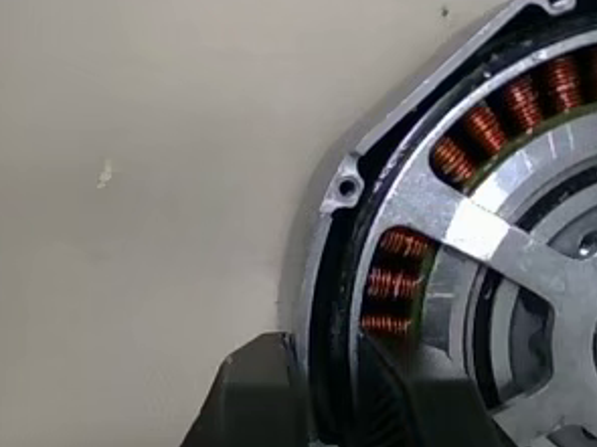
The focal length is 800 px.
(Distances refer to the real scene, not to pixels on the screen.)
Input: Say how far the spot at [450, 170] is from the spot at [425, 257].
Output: Roughly 1.2 centimetres in a straight line.
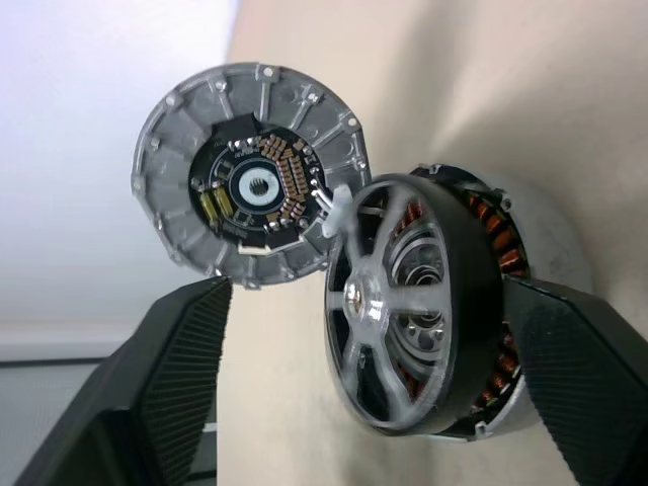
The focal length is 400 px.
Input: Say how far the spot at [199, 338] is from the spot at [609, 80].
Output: Roughly 12.7 centimetres in a straight line.
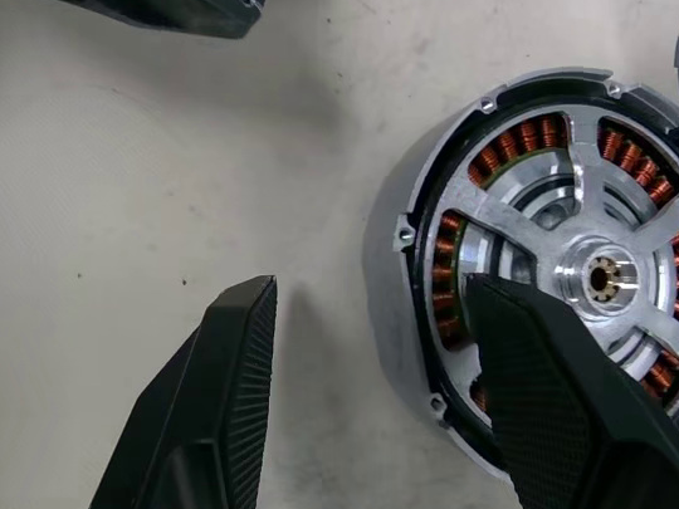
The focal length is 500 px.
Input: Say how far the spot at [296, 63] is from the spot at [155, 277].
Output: Roughly 6.2 centimetres in a straight line.
